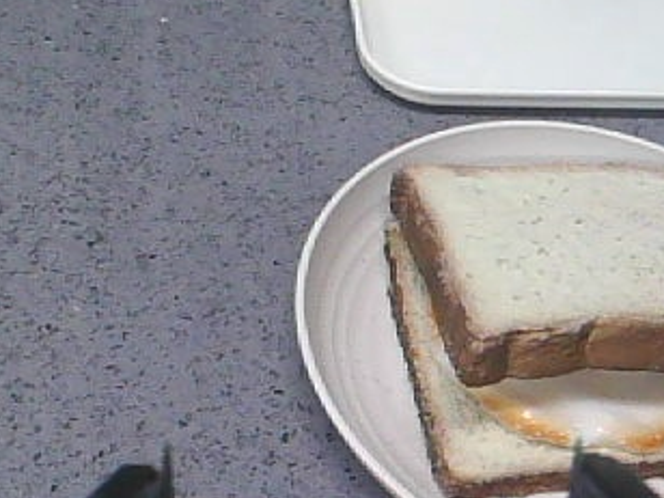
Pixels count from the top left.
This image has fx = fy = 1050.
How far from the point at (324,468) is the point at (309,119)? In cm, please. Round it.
Roughly 17 cm.
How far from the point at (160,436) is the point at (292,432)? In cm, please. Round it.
Roughly 4 cm.
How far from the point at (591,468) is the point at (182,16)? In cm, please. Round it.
Roughly 41 cm.
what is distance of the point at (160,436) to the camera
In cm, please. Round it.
It's 34 cm away.
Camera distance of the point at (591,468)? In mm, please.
Estimated at 109 mm.
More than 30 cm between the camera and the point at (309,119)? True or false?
True.
